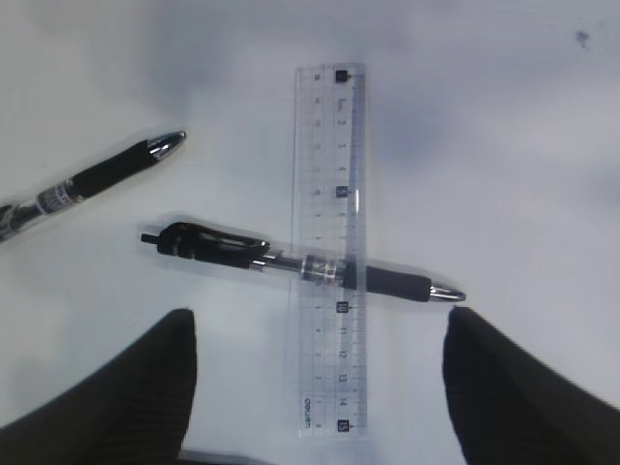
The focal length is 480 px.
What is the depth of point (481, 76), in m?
0.201
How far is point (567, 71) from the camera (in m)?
0.198
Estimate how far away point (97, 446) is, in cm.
6.8
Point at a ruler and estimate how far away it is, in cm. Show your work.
Location: (327, 201)
Edges: (327, 65), (329, 434)
Span in the image = √((329 - 327)² + (434 - 65)²) = 369 px
Physical span ≈ 16.8 cm
Depth = focal length × physical span / span in the image = 480 × 16.8 / 369 = 21.9 cm
